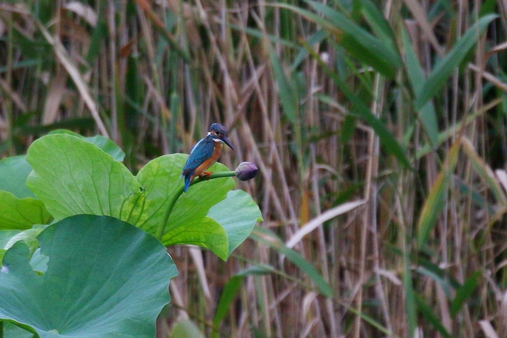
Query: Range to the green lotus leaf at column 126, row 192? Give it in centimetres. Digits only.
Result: 119.8
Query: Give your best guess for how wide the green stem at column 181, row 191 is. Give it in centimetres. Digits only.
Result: 0.7
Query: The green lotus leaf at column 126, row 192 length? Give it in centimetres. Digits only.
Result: 36.2
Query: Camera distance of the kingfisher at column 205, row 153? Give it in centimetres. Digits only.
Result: 120.4
